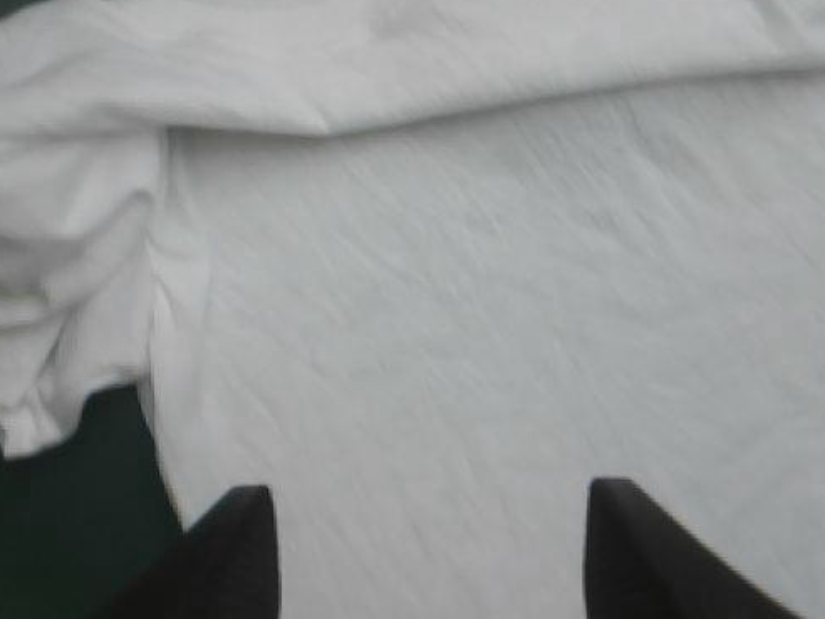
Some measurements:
Give me the depth of the crumpled sleeve seen at (14, 264). Measure in cm. No need to be exact. Don't use digits. Answer: Thirty-two centimetres
What's the horizontal offset of the crumpled sleeve seen at (14, 264) from the tool tip in this view, in cm? No need to be exact. Don't use digits. Answer: Sixteen centimetres to the left
Lateral offset, tool tip to the shirt seen at (567, 264), in cm? No need to be exact. Don't use digits. Answer: Six centimetres to the right
Find the distance between the shirt seen at (567, 264) and the camera. Measure in cm. No need to be exact. Don't use digits. Answer: Thirty-six centimetres
